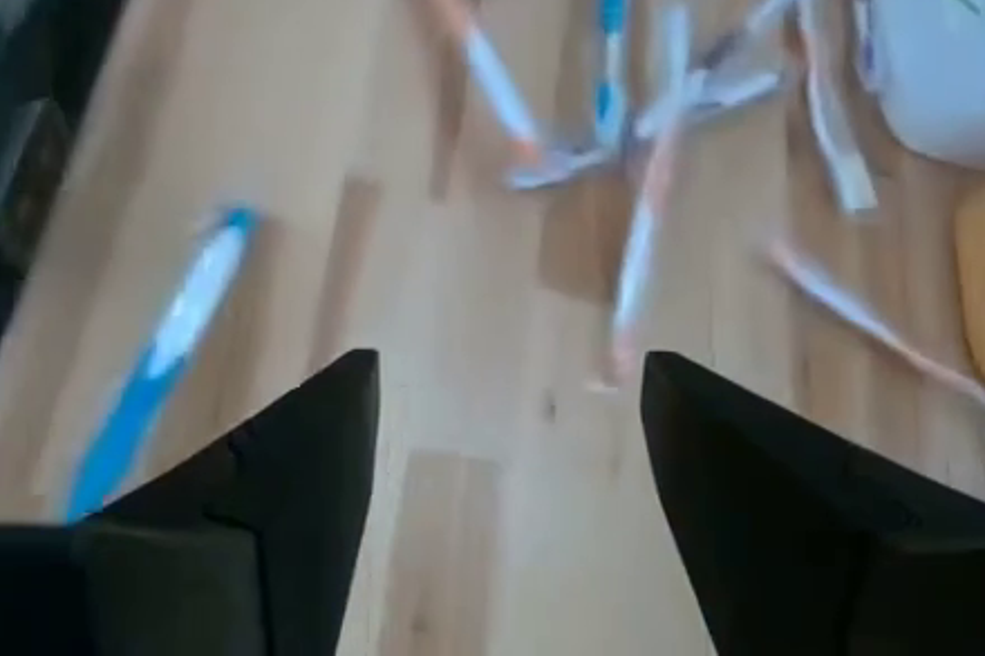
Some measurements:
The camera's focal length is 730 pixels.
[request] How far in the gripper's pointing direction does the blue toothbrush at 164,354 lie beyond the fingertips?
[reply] The blue toothbrush at 164,354: 4.6 in.
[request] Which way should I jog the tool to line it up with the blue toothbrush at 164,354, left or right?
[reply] Left, no doubt.
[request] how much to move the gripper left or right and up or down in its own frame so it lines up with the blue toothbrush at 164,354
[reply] The gripper should go 4.1 in left and 2.3 in down.
